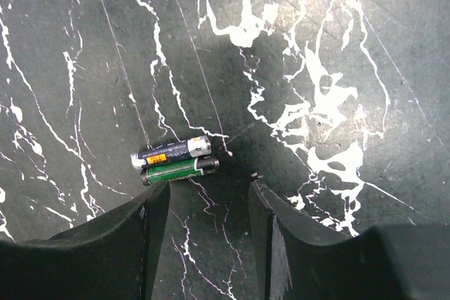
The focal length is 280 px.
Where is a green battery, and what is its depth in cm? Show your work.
Location: (202, 166)
Endpoints: (141, 179), (218, 162)
Size in the image = sqrt((218 - 141)^2 + (179 - 162)^2) = 79 px
Actual size: about 4.3 cm
Distance = focal length * actual size / size in the image = 280 * 4.3 / 79 = 15.2 cm
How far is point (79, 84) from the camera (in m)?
0.144
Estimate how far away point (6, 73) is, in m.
0.146
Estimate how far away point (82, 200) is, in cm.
16.9
